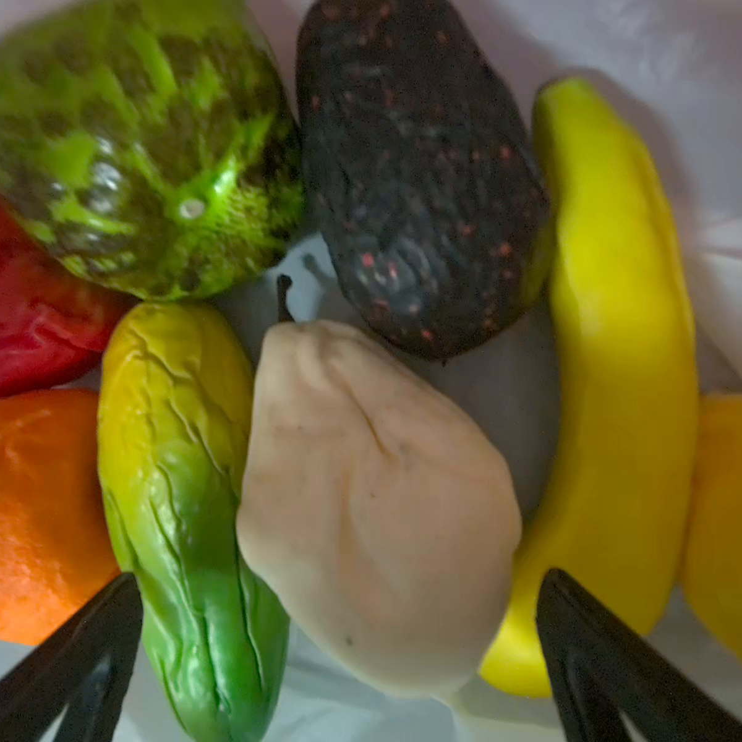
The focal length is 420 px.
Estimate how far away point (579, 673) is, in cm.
8.3
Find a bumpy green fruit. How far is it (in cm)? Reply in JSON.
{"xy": [136, 140], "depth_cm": 9.0}
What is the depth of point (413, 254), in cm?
8.8
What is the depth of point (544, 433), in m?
0.127
